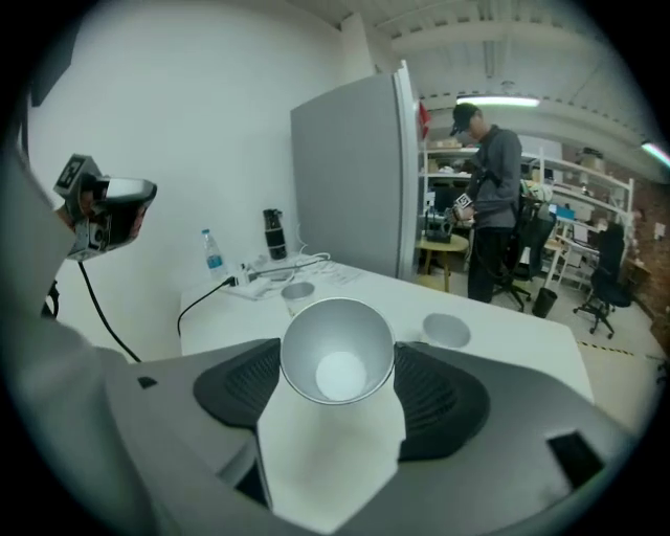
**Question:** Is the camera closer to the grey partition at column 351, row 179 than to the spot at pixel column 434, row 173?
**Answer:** yes

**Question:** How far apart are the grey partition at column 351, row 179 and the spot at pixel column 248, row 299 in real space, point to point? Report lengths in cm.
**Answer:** 57.3 cm

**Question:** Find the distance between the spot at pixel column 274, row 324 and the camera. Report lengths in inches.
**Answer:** 14.4 in

